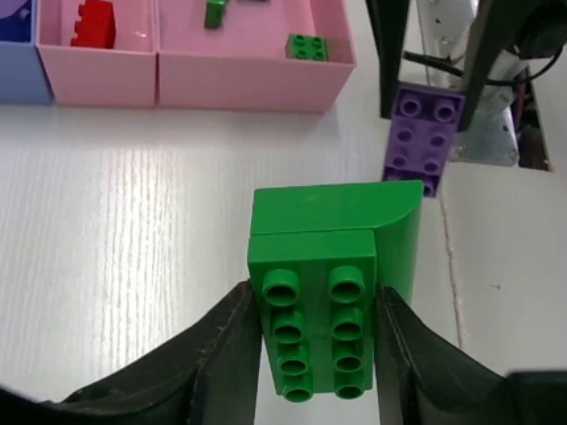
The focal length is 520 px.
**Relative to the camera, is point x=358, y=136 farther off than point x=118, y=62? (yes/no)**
Yes.

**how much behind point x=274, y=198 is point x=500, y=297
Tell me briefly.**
by 11.6 inches

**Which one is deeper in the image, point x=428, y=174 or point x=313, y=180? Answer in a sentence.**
Point x=313, y=180, it's more distant.

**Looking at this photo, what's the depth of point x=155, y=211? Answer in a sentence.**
The depth is 16.0 inches.

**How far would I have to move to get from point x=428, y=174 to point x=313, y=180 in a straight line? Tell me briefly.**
Around 7.4 inches, point to point.

